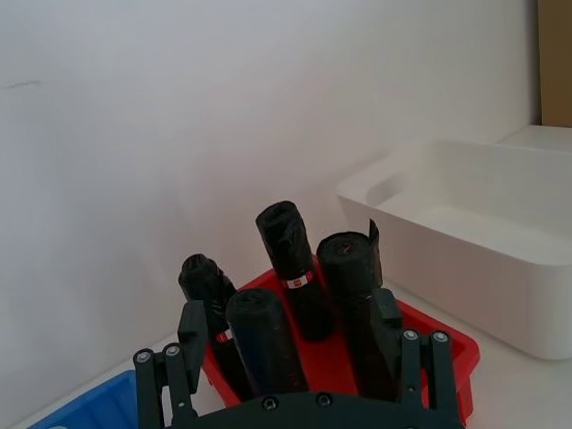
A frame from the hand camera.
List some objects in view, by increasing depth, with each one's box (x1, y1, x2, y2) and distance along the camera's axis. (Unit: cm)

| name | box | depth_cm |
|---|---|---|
| black plastic bag roll | [226, 289, 308, 397] | 27.1 |
| black plastic bag roll | [317, 221, 397, 400] | 30.1 |
| black plastic bag roll | [179, 254, 253, 401] | 35.1 |
| blue plastic bin | [29, 371, 138, 429] | 38.5 |
| black plastic bag roll | [255, 200, 334, 341] | 39.0 |
| red plastic bin | [203, 270, 480, 424] | 41.4 |

